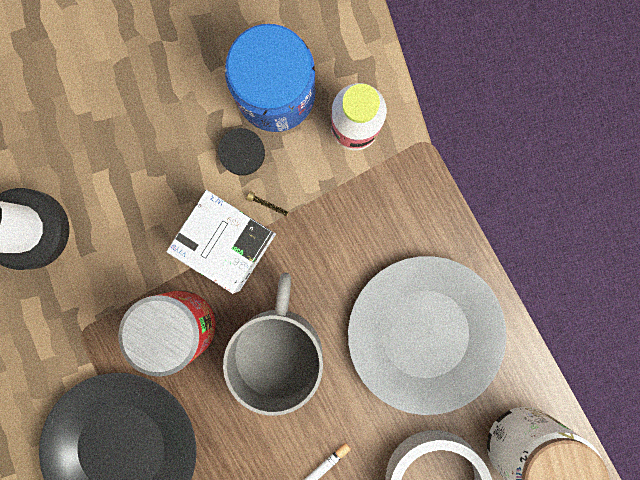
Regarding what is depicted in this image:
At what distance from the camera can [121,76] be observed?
845mm

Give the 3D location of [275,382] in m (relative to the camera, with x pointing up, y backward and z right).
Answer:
(-0.135, -0.835, -0.042)

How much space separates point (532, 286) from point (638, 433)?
13.18 inches

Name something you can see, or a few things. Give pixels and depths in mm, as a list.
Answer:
- bottle (357,116): 715 mm
- can (166,332): 718 mm

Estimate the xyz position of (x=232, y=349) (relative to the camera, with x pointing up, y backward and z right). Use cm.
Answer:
(-9.8, -79.4, -7.9)

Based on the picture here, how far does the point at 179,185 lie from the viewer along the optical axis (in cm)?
84.3

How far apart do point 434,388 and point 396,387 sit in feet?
0.118

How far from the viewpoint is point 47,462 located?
2.698 ft

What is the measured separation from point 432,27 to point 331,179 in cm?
90.0

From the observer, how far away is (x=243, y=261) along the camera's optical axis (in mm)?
766

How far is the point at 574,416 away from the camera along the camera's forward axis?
83.9cm

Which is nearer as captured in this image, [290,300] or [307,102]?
[307,102]

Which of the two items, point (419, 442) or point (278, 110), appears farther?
point (419, 442)

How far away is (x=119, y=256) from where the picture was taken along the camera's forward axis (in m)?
0.842

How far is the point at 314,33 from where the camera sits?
0.846 meters

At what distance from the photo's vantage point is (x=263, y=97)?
0.720m

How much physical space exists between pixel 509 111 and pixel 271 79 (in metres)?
1.015

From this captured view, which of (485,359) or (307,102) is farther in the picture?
(485,359)
